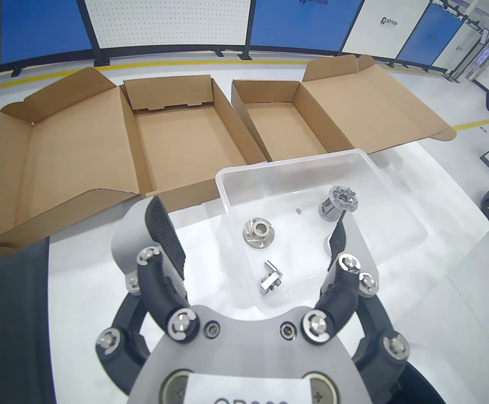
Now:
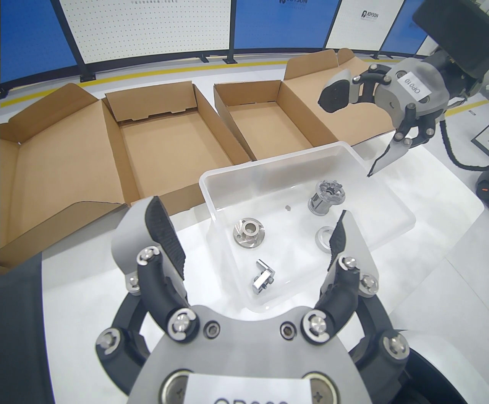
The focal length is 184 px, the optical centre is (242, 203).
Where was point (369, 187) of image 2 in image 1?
[382, 197]
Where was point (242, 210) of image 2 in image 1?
[252, 209]
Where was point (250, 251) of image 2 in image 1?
[258, 252]
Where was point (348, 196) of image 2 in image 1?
[361, 204]
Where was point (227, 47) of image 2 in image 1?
[243, 43]
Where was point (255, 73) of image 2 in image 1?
[269, 71]
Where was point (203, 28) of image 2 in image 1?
[220, 22]
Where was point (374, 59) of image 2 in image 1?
[390, 67]
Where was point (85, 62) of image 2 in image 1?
[100, 46]
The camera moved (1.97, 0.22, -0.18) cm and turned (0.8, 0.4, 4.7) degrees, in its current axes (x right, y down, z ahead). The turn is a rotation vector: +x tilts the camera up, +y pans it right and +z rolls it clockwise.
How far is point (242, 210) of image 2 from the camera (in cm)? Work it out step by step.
Same point in image 1: (252, 209)
Lens distortion: small
Corrected for the turn = (252, 209) rotated by (-0.8, -0.4, -4.7) degrees = (251, 211)
Parallax in x = 251 - 242 = 9 px, too small to triangulate
Estimated depth ~ 36.0 cm
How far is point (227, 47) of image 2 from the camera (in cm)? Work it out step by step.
Same point in image 1: (243, 43)
Lens distortion: too large to triangulate
Estimated depth ~ 182.1 cm
